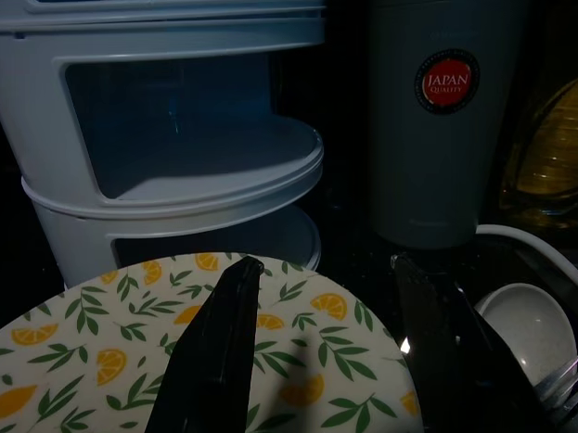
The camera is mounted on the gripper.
**Pixel <32, 393> closer than 0.09 meters to the lens? Return a boolean.**
false

**Work out how far pixel <102, 40> is from the camera's viewpoint. Round it.**
0.18 meters

**How much distance separates the camera from pixel <369, 72>? Round it.**
0.32 meters

**Could you figure out which of pixel <402, 376> and pixel <289, 305> is farther away?**
pixel <289, 305>

**Say the depth of pixel <490, 139>. Round it.**
0.31 meters

**Tell me the distance between pixel <490, 139> and pixel <359, 401>. Round it.**
0.27 meters

**Using depth, how far is pixel <402, 376> from pixel <102, 40>? Round it.**
0.20 meters

**Estimate the distance that separates pixel <289, 305> and pixel <32, 393>. Round it.**
0.10 meters

